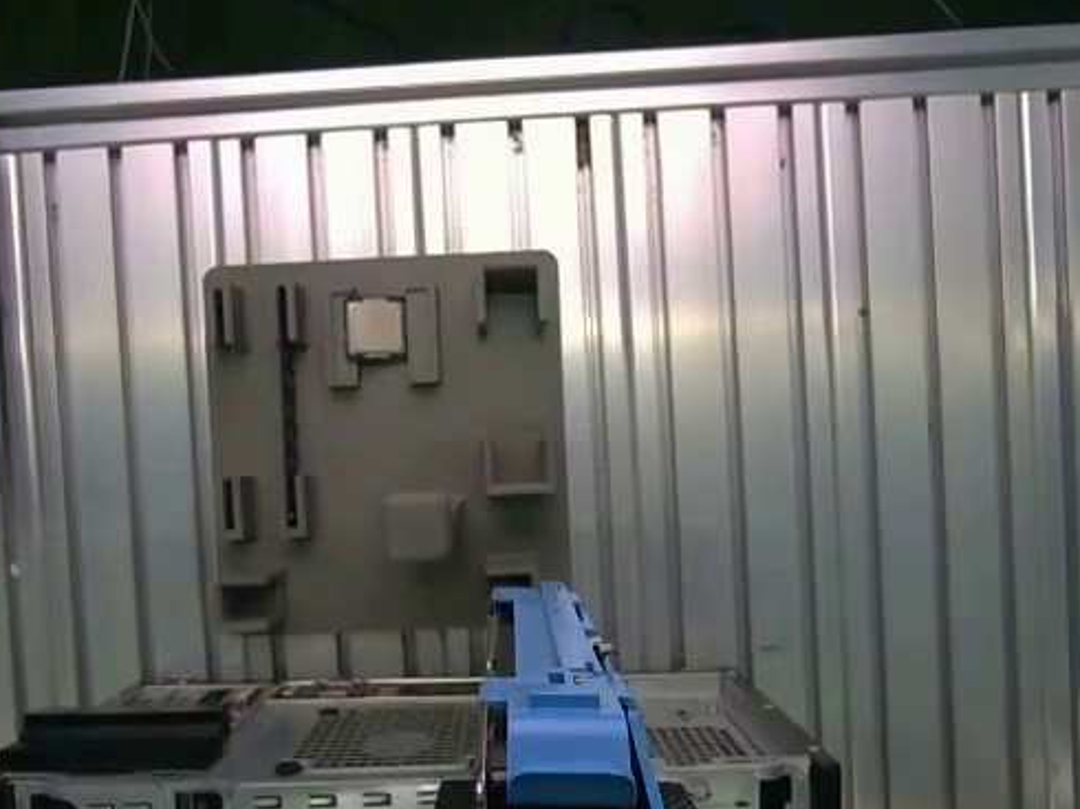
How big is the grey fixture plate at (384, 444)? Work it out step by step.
Real span ≈ 22.3 cm
Edges: (380, 259), (396, 638)
Span in pixels = √((396 − 380)² + (638 − 259)²) = 379 px
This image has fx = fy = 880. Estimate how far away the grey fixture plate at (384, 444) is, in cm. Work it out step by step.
Distance = focal length × real span / span in pixels = 880 × 22.3 / 379 = 51.8 cm
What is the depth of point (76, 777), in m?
0.362
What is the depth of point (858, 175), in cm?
51.8
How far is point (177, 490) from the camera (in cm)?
52.5
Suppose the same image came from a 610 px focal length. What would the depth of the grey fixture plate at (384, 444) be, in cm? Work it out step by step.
Distance = focal length × real span / span in pixels = 610 × 22.3 / 379 = 35.9 cm
